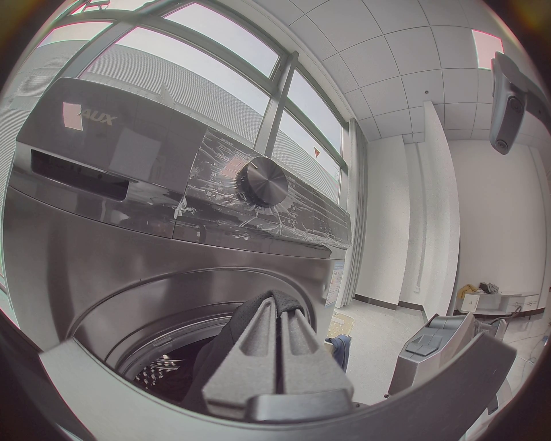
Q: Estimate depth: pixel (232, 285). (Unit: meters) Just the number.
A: 0.162
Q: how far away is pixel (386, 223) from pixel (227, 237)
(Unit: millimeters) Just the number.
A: 2545
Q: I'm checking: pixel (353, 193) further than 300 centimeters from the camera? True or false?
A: False
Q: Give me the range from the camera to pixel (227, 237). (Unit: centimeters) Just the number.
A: 14.7
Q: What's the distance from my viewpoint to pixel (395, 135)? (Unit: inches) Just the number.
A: 77.4
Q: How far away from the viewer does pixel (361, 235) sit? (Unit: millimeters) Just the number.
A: 2017
